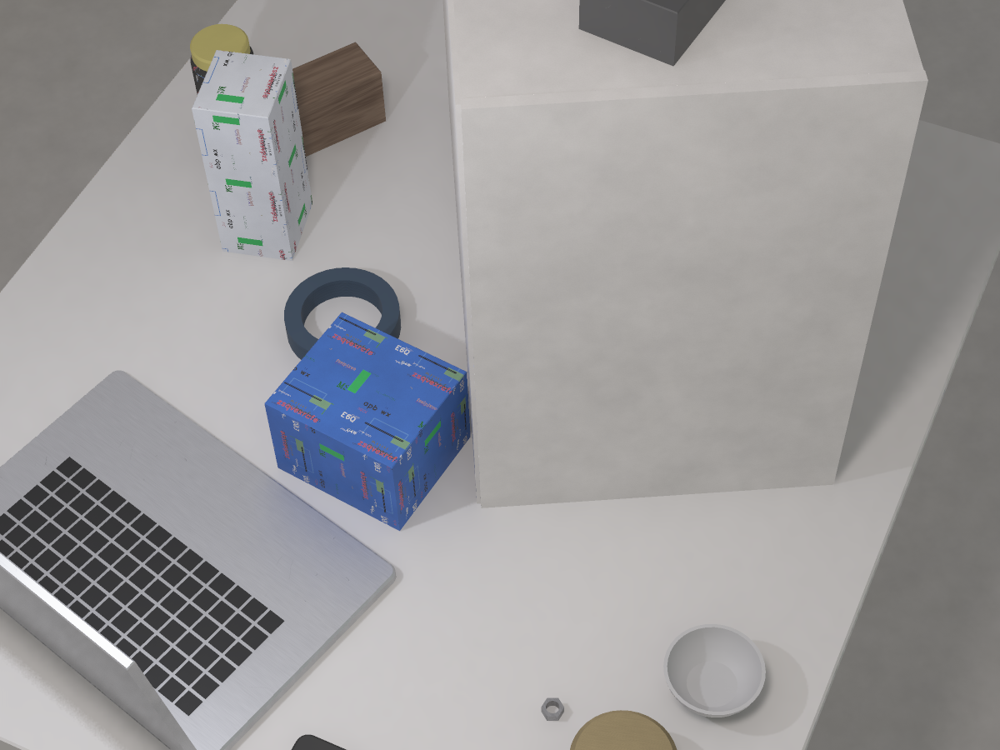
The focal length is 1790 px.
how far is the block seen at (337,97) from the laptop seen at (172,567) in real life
0.53 m
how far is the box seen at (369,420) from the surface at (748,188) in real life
0.41 m
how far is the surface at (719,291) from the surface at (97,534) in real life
0.58 m
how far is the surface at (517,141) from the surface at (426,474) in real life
0.43 m
